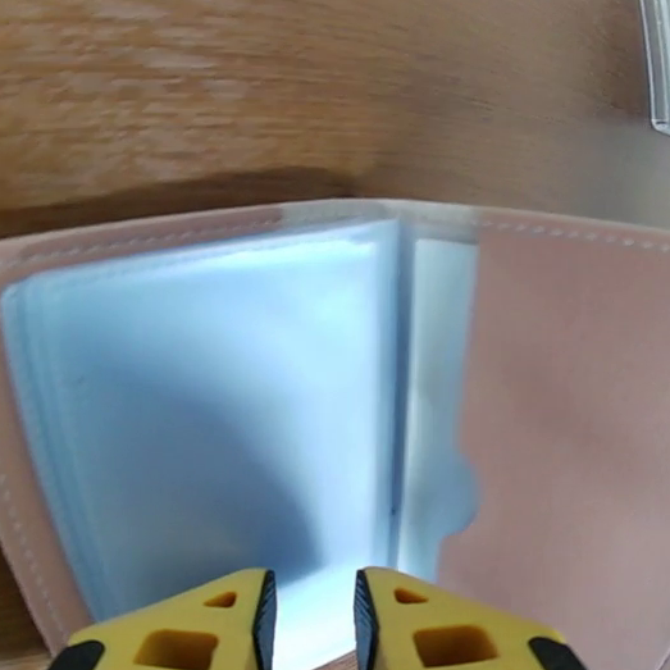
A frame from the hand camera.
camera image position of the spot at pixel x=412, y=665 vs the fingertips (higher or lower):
lower
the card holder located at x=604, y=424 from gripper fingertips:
0.054 m
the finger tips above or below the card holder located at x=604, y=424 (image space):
below
